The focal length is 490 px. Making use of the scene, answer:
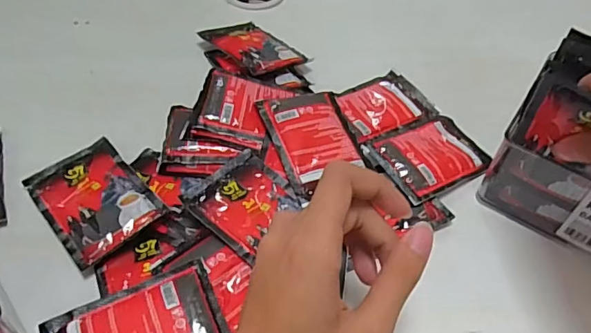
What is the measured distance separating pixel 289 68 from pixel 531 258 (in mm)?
259

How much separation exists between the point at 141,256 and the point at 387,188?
0.570 feet

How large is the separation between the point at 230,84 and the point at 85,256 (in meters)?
0.170

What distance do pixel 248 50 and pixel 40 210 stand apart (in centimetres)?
22.3

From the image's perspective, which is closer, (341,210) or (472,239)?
(341,210)

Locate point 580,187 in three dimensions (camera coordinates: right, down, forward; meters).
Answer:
(0.187, 0.014, 0.321)

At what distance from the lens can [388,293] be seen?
227 millimetres

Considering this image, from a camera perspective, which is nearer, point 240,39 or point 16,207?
point 16,207

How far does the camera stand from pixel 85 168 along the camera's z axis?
0.367 m

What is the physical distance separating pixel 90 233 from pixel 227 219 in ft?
0.307

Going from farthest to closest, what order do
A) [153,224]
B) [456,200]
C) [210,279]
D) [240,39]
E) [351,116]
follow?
[240,39]
[351,116]
[456,200]
[153,224]
[210,279]

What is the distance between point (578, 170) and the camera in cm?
31.5

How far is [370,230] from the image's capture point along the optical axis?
0.256 metres

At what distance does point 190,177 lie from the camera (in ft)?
1.211

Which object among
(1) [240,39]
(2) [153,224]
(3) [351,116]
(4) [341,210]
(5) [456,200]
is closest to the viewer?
(4) [341,210]

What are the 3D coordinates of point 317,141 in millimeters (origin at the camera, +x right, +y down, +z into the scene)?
(17, -19, 372)

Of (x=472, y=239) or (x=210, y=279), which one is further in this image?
(x=472, y=239)

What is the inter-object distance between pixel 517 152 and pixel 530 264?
0.268 ft

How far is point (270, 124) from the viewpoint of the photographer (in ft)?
1.240

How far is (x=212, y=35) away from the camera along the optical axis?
1.580ft

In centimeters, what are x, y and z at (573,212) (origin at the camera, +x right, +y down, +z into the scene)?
(19.0, 3.1, 33.5)

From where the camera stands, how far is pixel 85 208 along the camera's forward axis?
338 millimetres

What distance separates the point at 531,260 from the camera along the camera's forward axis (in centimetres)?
35.0
